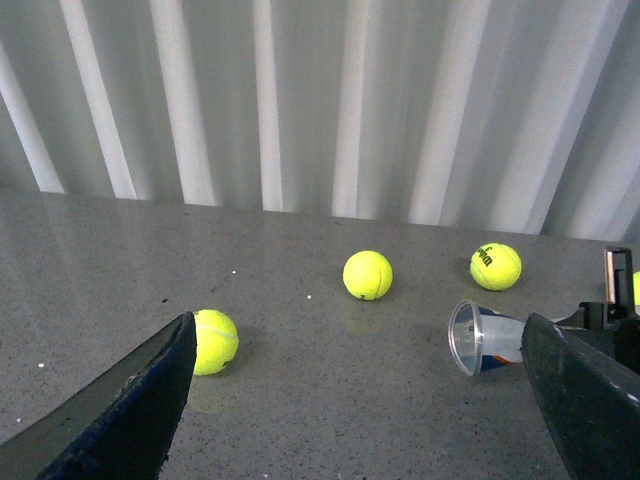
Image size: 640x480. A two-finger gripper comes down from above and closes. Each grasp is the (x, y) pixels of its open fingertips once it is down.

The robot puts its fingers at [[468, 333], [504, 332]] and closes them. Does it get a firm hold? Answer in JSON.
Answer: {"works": false, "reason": "too_narrow"}

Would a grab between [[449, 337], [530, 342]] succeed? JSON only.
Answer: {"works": true}

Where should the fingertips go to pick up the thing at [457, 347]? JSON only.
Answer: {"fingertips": [[447, 334], [525, 333]]}

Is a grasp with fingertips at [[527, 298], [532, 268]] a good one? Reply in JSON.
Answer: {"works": false, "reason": "misses"}

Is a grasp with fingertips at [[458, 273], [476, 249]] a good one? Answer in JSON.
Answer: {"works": false, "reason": "slips"}

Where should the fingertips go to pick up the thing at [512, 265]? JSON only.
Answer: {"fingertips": [[466, 259], [523, 271]]}

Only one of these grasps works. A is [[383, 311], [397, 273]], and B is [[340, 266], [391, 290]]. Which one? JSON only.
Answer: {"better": "B", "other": "slips"}

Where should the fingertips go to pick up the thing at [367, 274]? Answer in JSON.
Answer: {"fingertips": [[335, 273], [400, 283]]}

